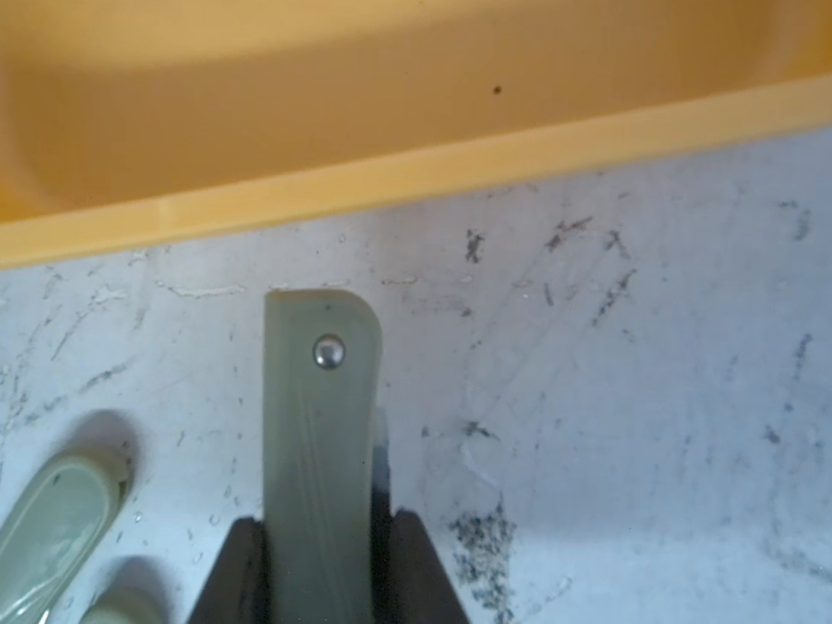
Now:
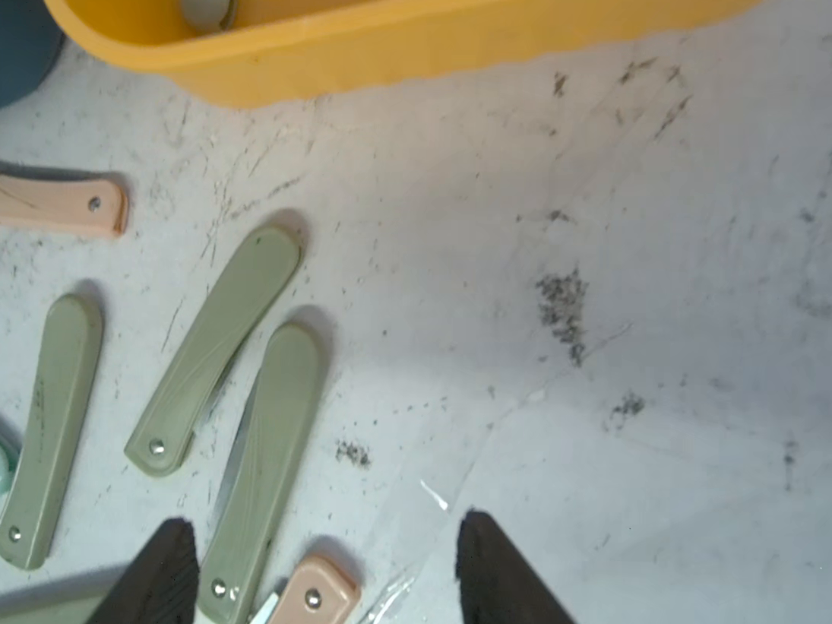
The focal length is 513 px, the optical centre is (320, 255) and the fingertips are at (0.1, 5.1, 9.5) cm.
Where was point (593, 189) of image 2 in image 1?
[519, 393]
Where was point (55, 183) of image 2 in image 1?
out of view
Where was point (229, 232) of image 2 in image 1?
[23, 443]
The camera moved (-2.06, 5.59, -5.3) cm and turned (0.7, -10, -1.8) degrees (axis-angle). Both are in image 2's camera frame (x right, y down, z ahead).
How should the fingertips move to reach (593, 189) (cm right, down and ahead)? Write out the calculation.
Match in image 1: (519, 393)
Lens distortion: small
Without the rotation = (519, 393) rotated by (-0.7, 10, 1.8) degrees = (627, 421)
Disparity in y = 421 - 189 = 232 px
Pixels from centre = 421 - 255 = 166 px
Depth = (focal length × move down - pixels from centre × move ahead) / disparity = (513 × 5.59 - 166 × (-5.3)) / 232 = (2867.67 - (-879.8)) / 232 = 3747.47 / 232 = 16.2 cm
Right of the camera ≈ 8.6 cm
Down from the camera ≈ -1.9 cm
From the fingertips = (right, down, depth) - fingertips = (8.6, -1.9, 16.2) - (0.1, 5.1, 9.5) = (8.5, -7.0, 6.7) cm
Is that point where the fingertips would close? no
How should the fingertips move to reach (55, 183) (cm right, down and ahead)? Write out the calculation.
Match in image 1: out of view, so can't triangulate
Depth by eye ≈ 21.8 cm
Right of the camera ≈ -11.3 cm
Down from the camera ≈ -2.9 cm
From the fingertips = (right, down, depth) - fingertips = (-11.3, -2.9, 21.8) - (0.1, 5.1, 9.5) = (-11.4, -8.0, 12.3) cm
Is that point where the fingertips would close? no
